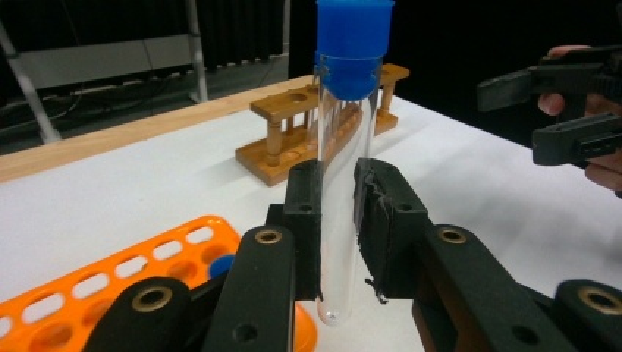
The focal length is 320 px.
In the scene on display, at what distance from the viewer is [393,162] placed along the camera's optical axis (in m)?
0.404

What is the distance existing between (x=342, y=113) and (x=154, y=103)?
80.50 inches

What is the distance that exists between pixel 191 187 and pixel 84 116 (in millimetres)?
1724

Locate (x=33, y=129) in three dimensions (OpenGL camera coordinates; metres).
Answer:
(-1.360, 0.230, -1.544)

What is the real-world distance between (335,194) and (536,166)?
1.484 ft

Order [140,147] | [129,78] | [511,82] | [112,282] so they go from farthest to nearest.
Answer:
1. [129,78]
2. [140,147]
3. [511,82]
4. [112,282]

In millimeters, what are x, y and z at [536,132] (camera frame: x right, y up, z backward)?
(130, 26, -183)

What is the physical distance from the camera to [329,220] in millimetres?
82

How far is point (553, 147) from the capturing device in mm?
182

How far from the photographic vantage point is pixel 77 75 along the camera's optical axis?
4.689ft

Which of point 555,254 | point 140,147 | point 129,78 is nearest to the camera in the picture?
point 555,254

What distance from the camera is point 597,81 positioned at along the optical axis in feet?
0.730

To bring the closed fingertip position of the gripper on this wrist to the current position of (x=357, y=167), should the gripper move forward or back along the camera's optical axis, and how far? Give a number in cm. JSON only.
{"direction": "back", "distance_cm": 3.9}

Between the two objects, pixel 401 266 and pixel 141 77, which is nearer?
pixel 401 266

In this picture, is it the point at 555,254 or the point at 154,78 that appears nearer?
the point at 555,254

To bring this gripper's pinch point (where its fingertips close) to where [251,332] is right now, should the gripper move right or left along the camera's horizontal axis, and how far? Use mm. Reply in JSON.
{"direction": "left", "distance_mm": 19}

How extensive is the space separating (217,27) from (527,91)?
234.2 centimetres

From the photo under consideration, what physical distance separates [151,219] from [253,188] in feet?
0.332

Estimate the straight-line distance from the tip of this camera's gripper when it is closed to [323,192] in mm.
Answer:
35

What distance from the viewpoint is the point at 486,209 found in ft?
1.126

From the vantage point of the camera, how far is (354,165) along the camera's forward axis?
74 millimetres

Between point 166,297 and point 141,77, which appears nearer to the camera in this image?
point 166,297

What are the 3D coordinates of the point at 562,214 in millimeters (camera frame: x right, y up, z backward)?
(274, -41, -344)

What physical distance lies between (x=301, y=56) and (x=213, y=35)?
3.482 feet

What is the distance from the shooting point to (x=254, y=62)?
2594 millimetres

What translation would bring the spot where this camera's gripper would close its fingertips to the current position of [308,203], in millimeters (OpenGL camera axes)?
(-10, 1, 32)

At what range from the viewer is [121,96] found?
1872 mm
